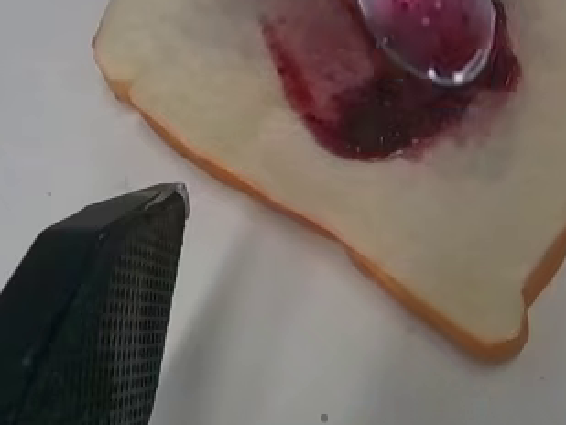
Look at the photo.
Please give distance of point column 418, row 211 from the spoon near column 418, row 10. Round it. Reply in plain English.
The real-world distance between point column 418, row 211 and the spoon near column 418, row 10 is approximately 5 cm.
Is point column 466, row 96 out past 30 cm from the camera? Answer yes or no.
no
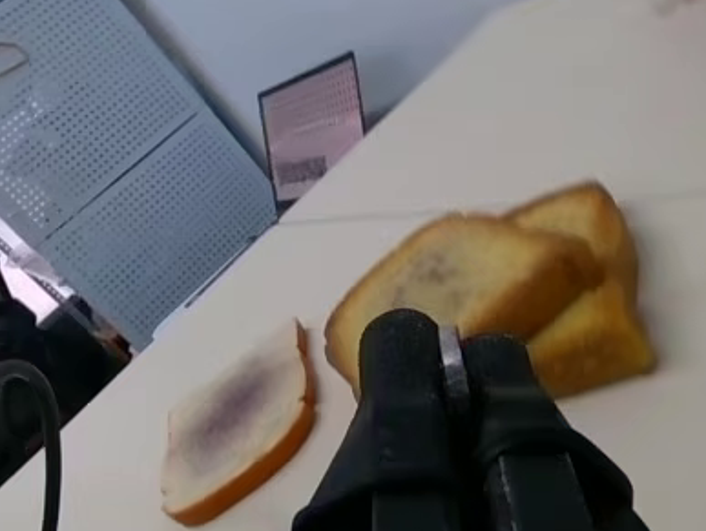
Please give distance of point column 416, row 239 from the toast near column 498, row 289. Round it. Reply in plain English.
The real-world distance between point column 416, row 239 and the toast near column 498, row 289 is approximately 10 cm.
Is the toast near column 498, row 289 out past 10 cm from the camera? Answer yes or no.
yes
